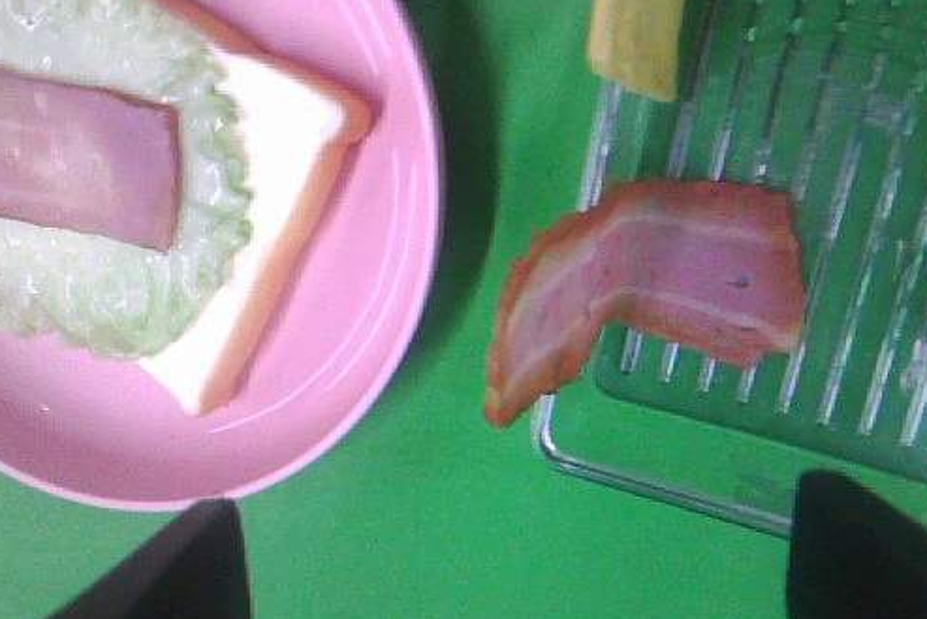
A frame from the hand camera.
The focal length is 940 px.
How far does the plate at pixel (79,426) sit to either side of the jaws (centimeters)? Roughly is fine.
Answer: 13 cm to the left
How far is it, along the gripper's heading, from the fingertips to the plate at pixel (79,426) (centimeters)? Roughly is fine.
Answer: 17 cm
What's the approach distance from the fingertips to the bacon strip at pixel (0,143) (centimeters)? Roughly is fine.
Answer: 17 cm
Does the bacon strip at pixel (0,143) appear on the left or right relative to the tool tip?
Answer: left
